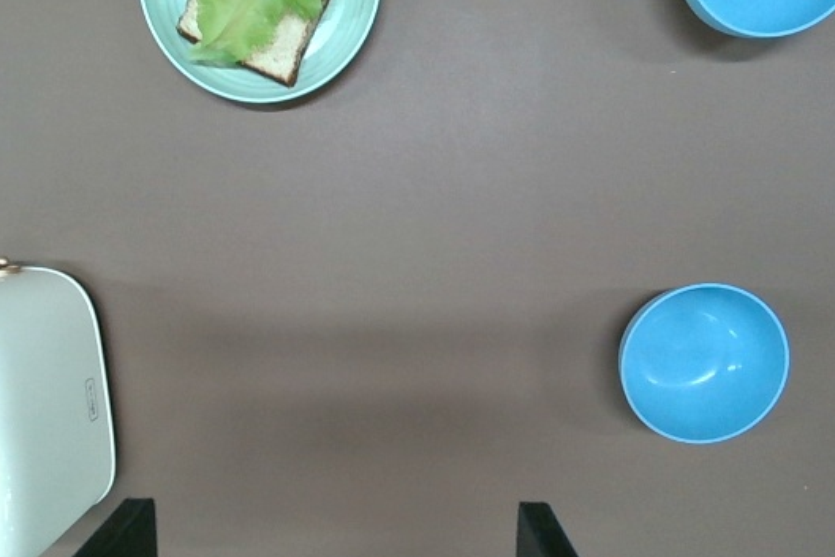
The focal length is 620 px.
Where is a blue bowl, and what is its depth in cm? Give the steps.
Position in the image: (706, 348)
Edges: (704, 284), (704, 442)
Span in the image = 442 - 284 = 158 px
Physical span ≈ 13.4 cm
Depth = focal length · physical span / span in the image = 620 · 13.4 / 158 = 52.6 cm
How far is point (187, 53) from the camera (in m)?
0.51
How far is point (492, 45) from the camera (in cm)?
51.2
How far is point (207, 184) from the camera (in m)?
0.54
